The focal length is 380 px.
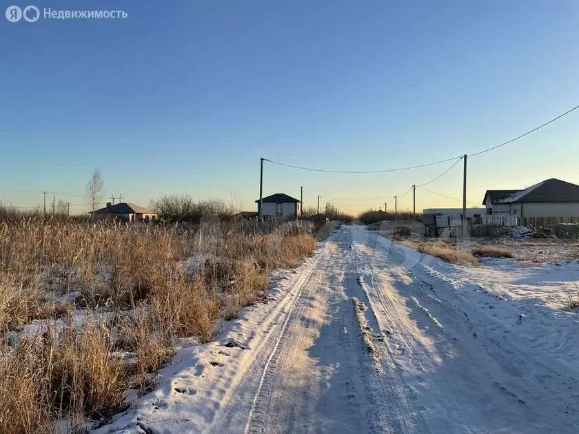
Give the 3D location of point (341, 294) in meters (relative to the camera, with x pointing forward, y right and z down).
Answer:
(9.72, 1.32, 1.97)

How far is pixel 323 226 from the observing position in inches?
2066

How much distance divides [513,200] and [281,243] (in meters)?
47.9

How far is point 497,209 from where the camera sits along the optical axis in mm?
57219

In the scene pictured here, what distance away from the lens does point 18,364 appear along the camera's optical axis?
3.29m

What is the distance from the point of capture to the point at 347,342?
19.3ft

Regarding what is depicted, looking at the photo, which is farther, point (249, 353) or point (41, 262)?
point (41, 262)

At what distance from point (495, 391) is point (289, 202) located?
6763 cm

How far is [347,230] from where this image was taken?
205ft

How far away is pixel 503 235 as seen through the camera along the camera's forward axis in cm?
3691

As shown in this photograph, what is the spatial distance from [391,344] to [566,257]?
691 inches

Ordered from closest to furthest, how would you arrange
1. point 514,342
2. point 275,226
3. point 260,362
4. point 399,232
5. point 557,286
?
point 260,362
point 514,342
point 557,286
point 275,226
point 399,232

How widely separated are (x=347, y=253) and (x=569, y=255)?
37.3ft

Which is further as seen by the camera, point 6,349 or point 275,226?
point 275,226

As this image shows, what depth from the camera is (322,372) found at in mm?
4742

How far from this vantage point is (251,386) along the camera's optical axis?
4188 millimetres

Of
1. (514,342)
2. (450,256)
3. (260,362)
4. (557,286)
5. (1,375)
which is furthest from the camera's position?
(450,256)

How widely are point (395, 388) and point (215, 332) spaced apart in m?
2.88

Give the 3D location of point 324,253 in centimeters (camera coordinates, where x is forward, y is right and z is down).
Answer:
(2105, 195, 203)

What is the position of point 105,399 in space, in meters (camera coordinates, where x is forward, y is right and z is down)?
(3.48, -1.68, 1.66)

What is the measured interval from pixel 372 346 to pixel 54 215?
41.8 feet

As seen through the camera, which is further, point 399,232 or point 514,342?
point 399,232

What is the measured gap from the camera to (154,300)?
19.0ft
